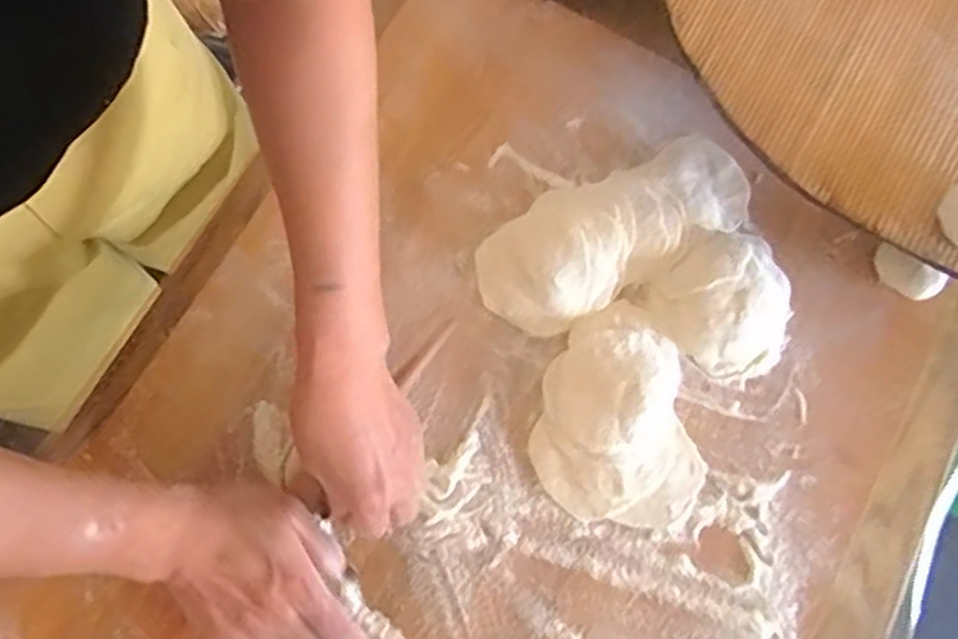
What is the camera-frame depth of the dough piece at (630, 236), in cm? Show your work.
Edge pixels: (484, 303), (733, 157)
Real size across the line of sight ≈ 22.1 cm
Size in the image = √((733 - 484)² + (303 - 157)²) = 289 px
Focal length ≈ 790 px
Depth = focal length · real size / size in the image = 790 · 22.1 / 289 = 60.4 cm
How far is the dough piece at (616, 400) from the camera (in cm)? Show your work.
Edge pixels: (618, 300), (618, 523)
Real size across the line of sight ≈ 16.0 cm
Size in the image = 523 - 300 = 223 px
Depth = focal length · real size / size in the image = 790 · 16.0 / 223 = 56.7 cm
